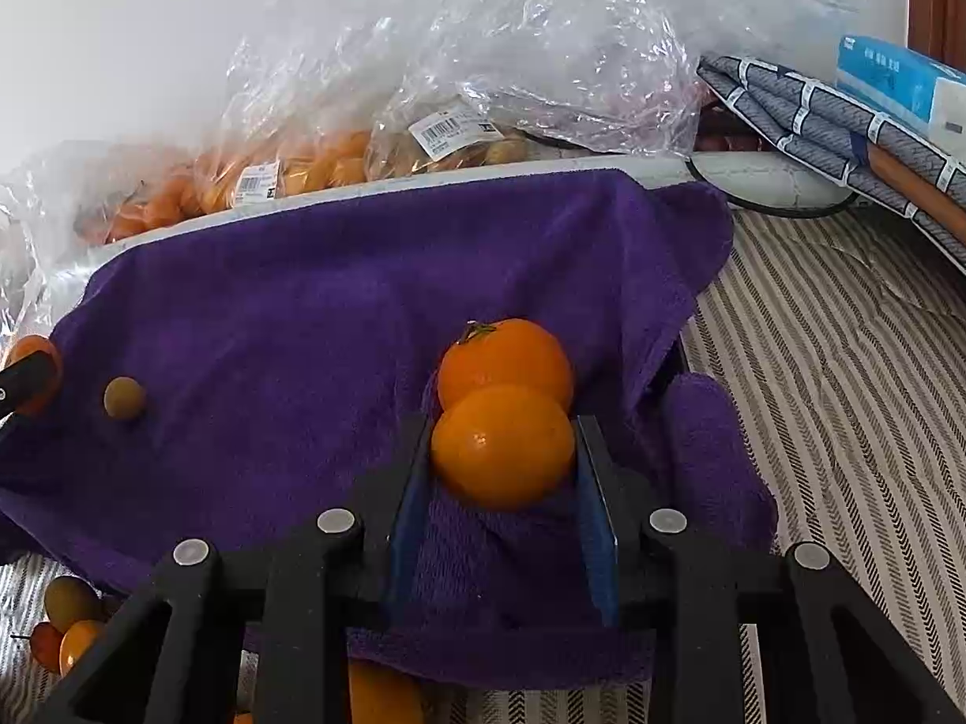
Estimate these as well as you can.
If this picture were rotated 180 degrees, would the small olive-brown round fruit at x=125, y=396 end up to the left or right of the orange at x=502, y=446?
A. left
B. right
B. right
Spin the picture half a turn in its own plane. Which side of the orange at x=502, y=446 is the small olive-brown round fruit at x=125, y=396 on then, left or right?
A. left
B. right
B. right
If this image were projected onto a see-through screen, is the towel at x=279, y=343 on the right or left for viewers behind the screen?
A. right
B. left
A. right
